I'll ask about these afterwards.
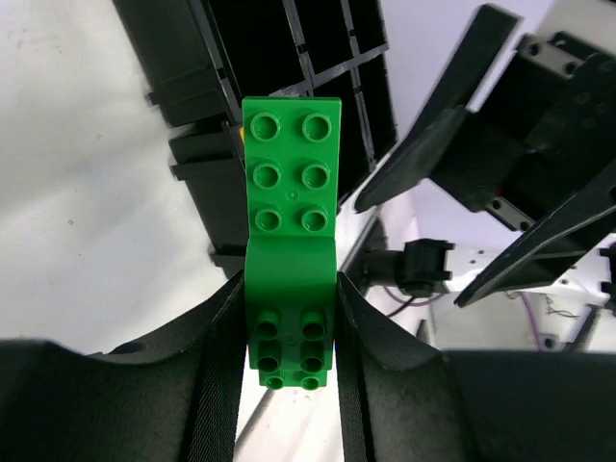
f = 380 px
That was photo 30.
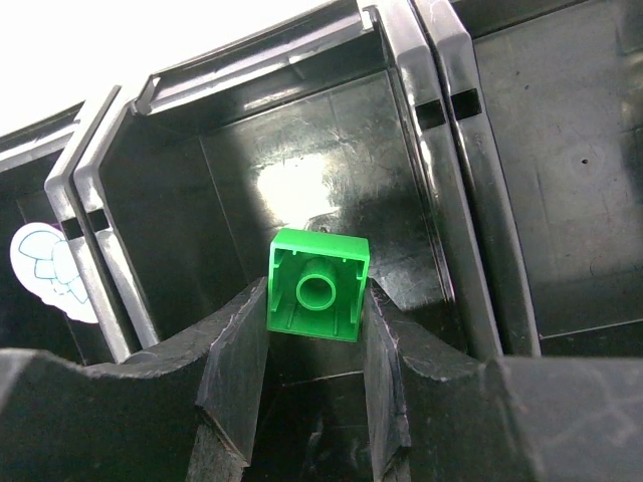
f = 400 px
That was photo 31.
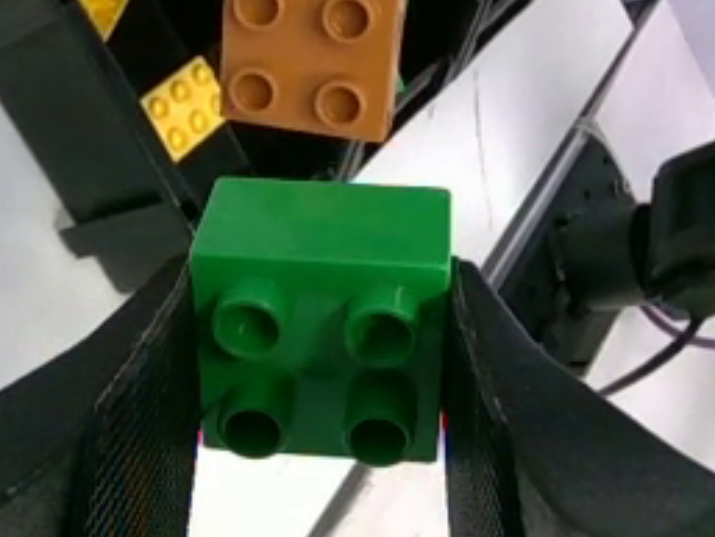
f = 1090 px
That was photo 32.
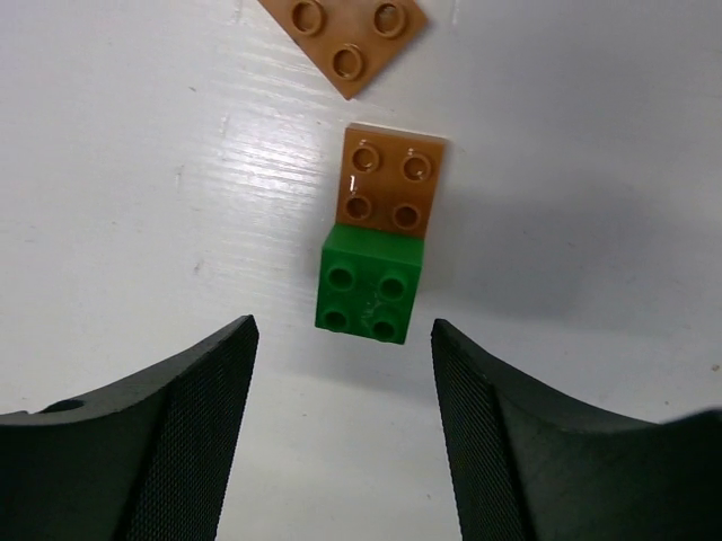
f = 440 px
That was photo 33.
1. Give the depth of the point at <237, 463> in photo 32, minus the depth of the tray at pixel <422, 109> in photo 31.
39.0cm
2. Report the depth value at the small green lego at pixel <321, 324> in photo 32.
Around 13.1cm
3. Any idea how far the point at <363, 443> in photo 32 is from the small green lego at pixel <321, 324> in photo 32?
Around 1.8cm
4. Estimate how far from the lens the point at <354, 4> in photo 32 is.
Around 18.5cm
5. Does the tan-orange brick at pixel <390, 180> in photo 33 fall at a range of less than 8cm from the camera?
Nope
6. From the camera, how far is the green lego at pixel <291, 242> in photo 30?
Around 13.2cm
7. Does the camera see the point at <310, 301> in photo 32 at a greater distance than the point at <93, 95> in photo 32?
Nope
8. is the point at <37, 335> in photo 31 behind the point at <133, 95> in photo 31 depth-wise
Yep
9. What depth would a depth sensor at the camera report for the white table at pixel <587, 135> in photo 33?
Around 13.3cm
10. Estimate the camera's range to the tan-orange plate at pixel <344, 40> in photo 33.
Around 12.6cm
